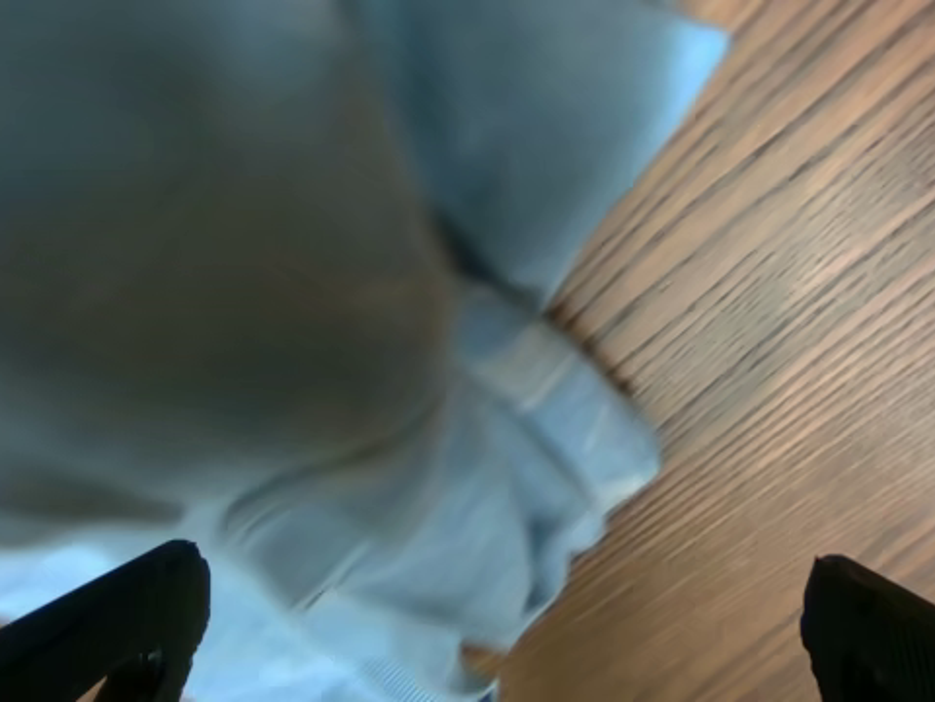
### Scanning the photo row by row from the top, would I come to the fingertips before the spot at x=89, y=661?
Yes.

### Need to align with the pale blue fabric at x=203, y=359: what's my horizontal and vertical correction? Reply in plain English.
Roughly 6.6 centimeters left and 1.1 centimeters up.

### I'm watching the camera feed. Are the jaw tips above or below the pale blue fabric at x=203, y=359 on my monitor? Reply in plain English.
The jaw tips appear below the pale blue fabric at x=203, y=359 in the image.

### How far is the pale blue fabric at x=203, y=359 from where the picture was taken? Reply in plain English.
It's 13.6 centimeters away.

